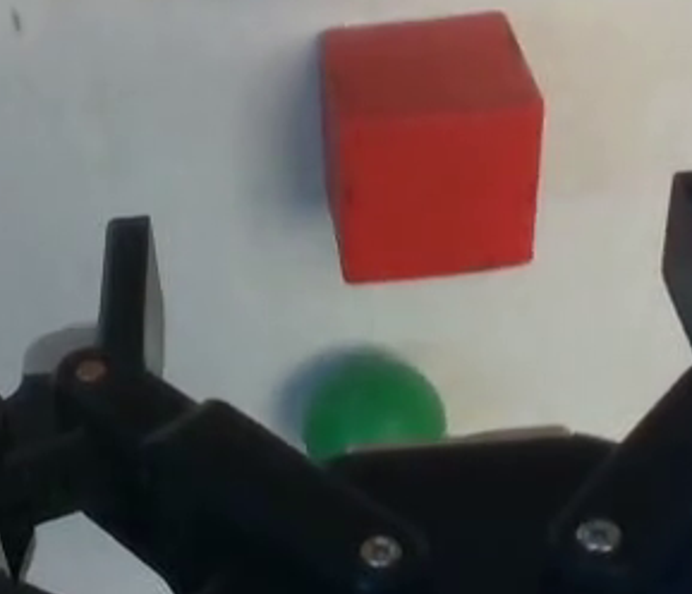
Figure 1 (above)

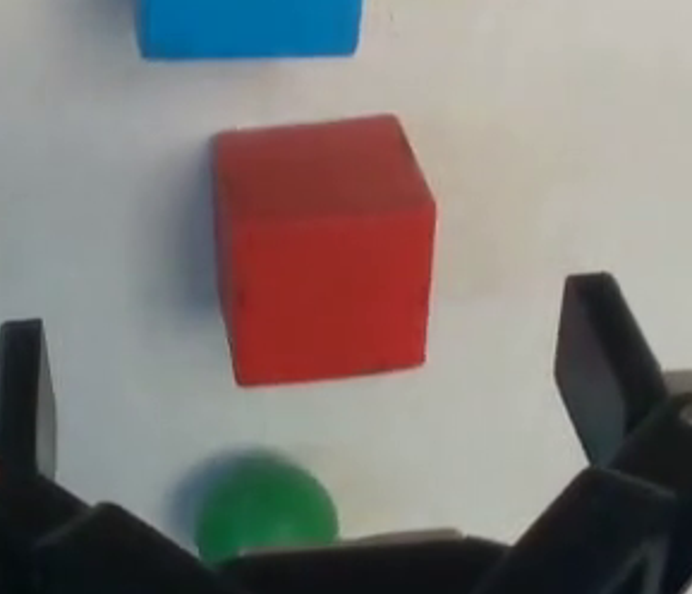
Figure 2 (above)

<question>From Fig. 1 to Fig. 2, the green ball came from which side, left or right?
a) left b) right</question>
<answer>b</answer>
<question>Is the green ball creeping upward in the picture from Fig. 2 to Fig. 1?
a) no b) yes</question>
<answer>b</answer>
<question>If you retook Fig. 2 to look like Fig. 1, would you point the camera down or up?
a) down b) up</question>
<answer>a</answer>
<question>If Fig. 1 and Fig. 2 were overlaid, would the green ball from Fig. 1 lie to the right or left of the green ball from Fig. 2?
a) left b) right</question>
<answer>b</answer>
